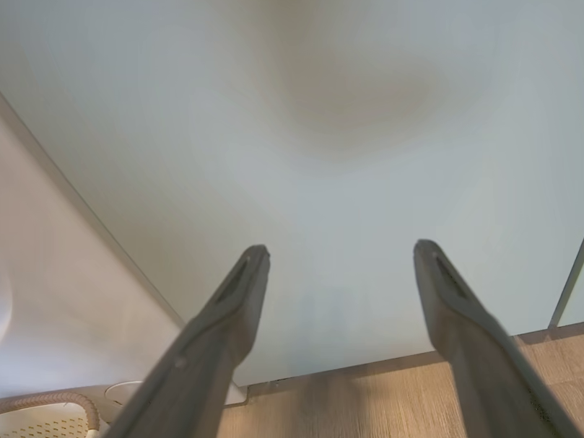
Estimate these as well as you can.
Q: How far from the camera would you say pixel (256, 257) is?
A: The depth is 9.7 cm.
Q: How far from the camera would you say pixel (290, 426) is?
A: The depth is 49.8 cm.
Q: How far from the camera would you say pixel (535, 260) is?
A: The depth is 32.4 cm.
Q: How far from the camera would you say pixel (521, 32) is?
A: The depth is 18.5 cm.
Q: How far from the camera would you say pixel (374, 294) is?
A: The depth is 35.1 cm.
Q: How far from the camera would you say pixel (424, 138) is?
A: The depth is 23.2 cm.
